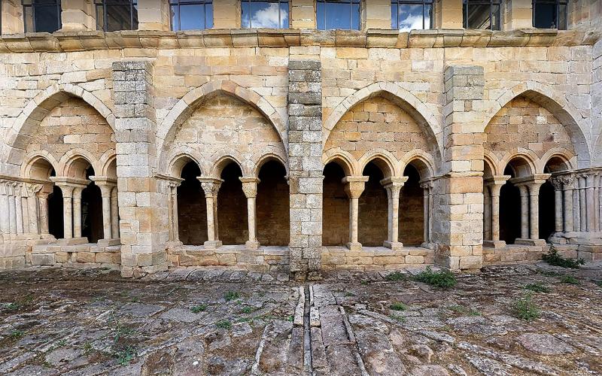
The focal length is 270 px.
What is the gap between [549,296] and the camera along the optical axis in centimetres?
412

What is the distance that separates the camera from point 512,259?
587 cm

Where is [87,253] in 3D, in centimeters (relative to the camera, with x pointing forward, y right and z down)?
(593, -477, 147)

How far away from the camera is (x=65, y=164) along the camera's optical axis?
596 centimetres

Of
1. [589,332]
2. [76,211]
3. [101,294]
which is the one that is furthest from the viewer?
[76,211]

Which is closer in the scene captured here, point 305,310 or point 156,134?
point 305,310

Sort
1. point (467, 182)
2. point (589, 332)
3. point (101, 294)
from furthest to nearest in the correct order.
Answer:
point (467, 182) > point (101, 294) > point (589, 332)

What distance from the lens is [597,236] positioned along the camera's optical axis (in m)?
5.71

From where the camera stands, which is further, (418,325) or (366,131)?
(366,131)

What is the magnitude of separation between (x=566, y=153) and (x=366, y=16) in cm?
536

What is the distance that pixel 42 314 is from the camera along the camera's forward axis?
370 centimetres

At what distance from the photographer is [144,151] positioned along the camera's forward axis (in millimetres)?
5086

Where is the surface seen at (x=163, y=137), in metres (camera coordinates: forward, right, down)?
(5.43, -2.81, -1.04)

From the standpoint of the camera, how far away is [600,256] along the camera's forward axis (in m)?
5.70

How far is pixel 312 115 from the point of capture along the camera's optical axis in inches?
194

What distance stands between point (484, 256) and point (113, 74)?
8452mm

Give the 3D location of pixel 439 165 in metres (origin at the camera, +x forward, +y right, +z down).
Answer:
(5.71, 2.97, -0.48)

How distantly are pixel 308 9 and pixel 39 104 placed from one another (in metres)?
5.98

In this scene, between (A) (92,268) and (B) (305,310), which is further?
(A) (92,268)

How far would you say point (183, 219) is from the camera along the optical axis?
341 inches

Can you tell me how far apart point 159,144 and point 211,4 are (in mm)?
3219

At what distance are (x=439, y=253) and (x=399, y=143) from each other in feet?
8.21

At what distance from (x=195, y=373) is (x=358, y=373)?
59.2 inches
